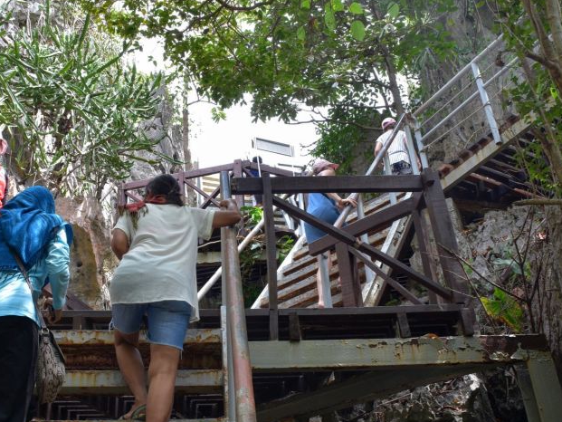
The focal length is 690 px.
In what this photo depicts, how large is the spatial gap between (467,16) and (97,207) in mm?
8349

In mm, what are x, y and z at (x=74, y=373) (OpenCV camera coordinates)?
(-1019, 803, 3349)

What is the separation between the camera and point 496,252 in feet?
27.5

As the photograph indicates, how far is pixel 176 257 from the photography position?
3317 mm

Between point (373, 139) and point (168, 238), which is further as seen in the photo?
point (373, 139)

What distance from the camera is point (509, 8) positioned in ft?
17.6

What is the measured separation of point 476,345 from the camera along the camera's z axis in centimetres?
457

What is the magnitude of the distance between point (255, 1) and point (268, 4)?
2.52 meters

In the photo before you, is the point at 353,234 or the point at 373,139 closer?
the point at 353,234

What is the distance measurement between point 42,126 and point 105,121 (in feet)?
2.81

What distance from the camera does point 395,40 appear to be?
996cm

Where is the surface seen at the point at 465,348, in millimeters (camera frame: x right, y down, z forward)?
(1178, 879, 4541)

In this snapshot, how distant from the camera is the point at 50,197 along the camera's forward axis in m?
3.12

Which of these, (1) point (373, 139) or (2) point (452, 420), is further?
(1) point (373, 139)

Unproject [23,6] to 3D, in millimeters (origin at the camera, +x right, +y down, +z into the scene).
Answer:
(-4658, -3692, 12204)

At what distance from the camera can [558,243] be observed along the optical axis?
5805 mm

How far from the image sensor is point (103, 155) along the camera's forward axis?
381 inches

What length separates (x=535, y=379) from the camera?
15.2 feet

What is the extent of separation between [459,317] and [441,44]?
3.99 m

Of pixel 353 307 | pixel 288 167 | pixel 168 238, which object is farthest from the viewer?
pixel 288 167

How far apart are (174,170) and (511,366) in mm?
10626

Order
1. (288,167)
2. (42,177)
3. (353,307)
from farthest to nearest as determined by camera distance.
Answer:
(288,167)
(42,177)
(353,307)

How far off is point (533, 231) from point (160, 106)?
1265 cm
